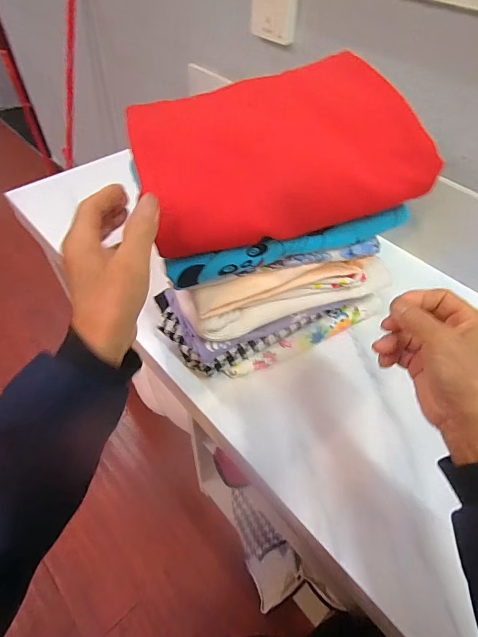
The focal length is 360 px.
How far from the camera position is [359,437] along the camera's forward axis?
45.2 cm

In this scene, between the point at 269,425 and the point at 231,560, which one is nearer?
the point at 269,425

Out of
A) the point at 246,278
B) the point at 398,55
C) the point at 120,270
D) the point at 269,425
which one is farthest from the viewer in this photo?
the point at 398,55

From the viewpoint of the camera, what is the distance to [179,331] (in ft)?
1.574

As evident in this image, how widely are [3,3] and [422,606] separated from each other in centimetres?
215.2

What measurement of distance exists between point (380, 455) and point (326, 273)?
233 mm

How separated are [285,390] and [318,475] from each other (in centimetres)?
11.2

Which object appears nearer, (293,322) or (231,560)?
(293,322)

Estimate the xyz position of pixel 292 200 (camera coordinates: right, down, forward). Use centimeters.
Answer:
(5.1, -11.3, 34.1)

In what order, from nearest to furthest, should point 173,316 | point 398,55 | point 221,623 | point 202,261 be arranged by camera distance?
point 202,261 → point 173,316 → point 398,55 → point 221,623

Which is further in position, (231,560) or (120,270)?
(231,560)

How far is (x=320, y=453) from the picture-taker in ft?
1.427

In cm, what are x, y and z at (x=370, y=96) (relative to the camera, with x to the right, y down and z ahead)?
(12.9, -21.8, 35.0)

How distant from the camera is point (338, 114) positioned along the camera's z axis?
0.351 m

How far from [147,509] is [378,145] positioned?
1.096 meters

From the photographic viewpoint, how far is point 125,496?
1076 mm

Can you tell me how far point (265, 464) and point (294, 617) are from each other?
0.649 meters

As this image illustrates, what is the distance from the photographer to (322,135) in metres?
0.347

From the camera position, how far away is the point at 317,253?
0.392m

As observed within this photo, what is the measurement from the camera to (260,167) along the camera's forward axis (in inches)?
13.50

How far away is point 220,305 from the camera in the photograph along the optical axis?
15.51 inches

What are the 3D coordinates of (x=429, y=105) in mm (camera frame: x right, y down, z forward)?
(311, -349, 583)

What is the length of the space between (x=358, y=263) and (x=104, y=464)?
3.402 ft
